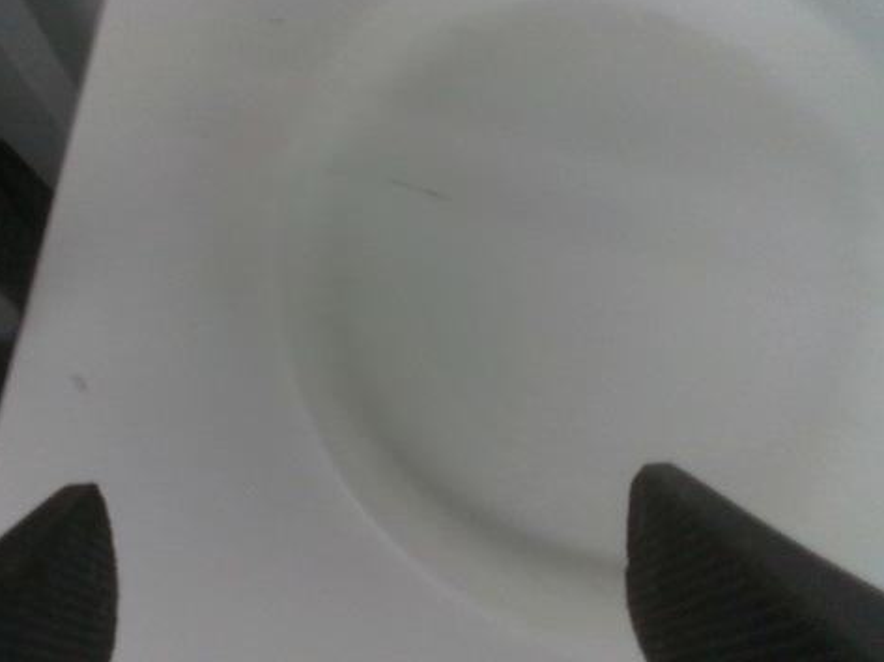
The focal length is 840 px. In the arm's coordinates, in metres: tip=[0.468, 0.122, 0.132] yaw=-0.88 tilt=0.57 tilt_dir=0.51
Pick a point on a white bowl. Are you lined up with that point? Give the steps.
White bowl: at (593, 270)
Going straight down, the gripper lands at: (328, 511)
Offset right in the image ≈ 0.074 m
Offset up in the image ≈ 0.062 m
Image right, in the arm's axes = (cos(yaw), sin(yaw)) = (cos(-0.88), sin(-0.88)) = (0.637, -0.771)
Image up, in the arm's axes = (-sin(yaw), cos(yaw)) = (0.771, 0.637)
Move = offset right · image right + offset up · image up = 0.074 · (0.637, -0.771) + 0.062 · (0.771, 0.637) = (0.095, -0.018) m
Goal = tip + move = (0.468, 0.122) + (0.095, -0.018) = (0.563, 0.104) m
Distance to move = √(0.095² + (-0.018)²) = 0.097 m
Lined up (within 0.02 m)? 0.097 ≥ 0.02, so no
